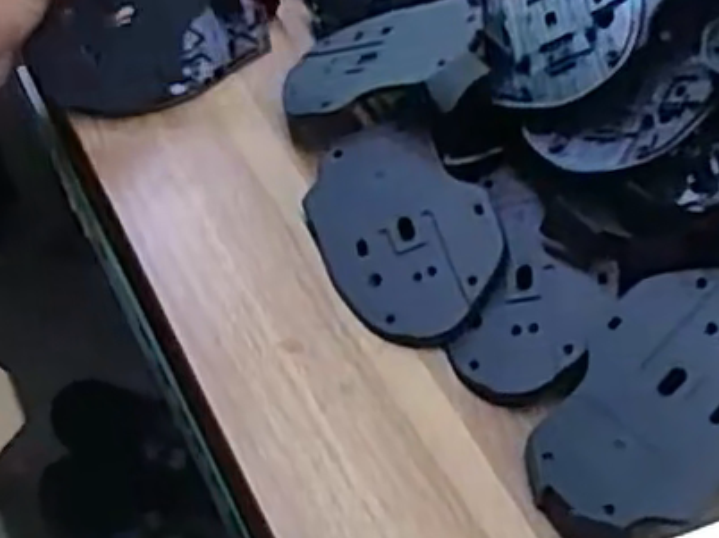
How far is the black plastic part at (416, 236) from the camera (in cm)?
46.5
